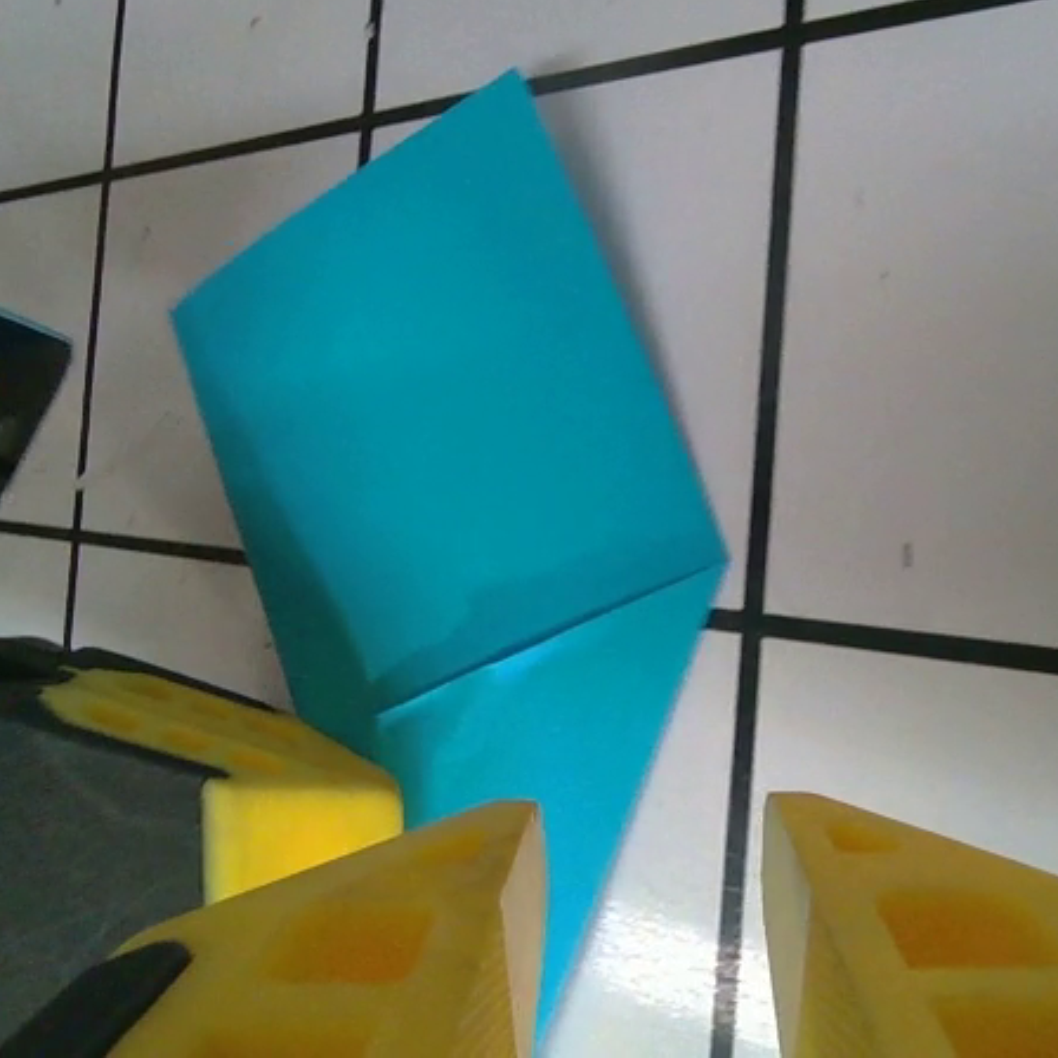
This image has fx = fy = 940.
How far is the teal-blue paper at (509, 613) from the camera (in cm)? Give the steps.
Real span ≈ 14.6 cm
Edge pixels: (321, 196), (616, 850)
Span in pixels = √((616 - 321)² + (850 - 196)²) = 717 px
Depth = focal length · real span / span in pixels = 940 · 14.6 / 717 = 19.1 cm
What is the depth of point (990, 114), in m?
0.142
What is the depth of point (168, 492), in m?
0.236
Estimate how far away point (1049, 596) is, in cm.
13.4
